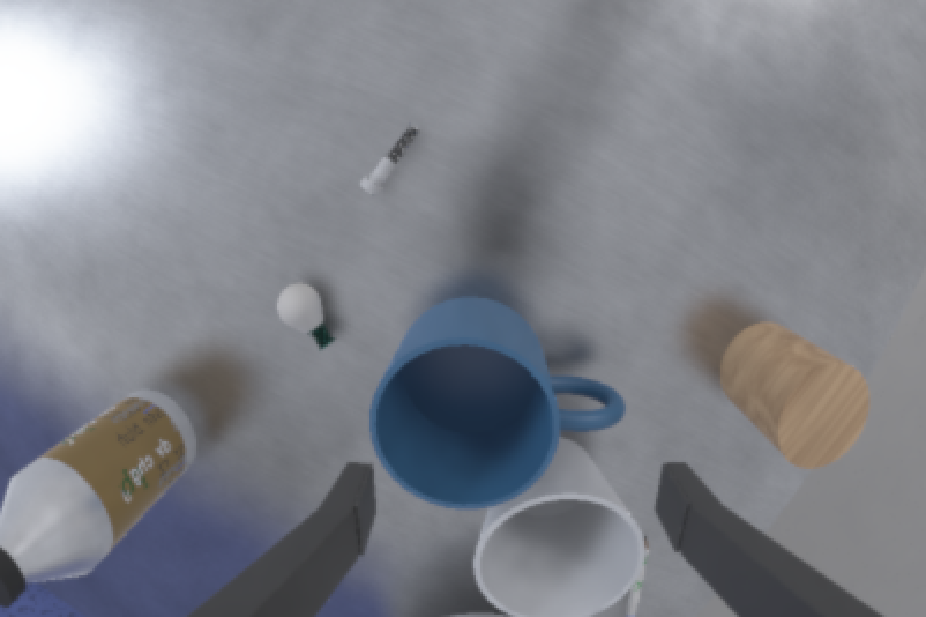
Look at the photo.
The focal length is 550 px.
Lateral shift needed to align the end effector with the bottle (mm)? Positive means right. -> -205
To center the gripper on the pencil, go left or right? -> right
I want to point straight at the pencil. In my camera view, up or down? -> down
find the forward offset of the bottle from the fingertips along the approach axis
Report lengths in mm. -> 82
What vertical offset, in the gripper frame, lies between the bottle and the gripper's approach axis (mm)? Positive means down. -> 74
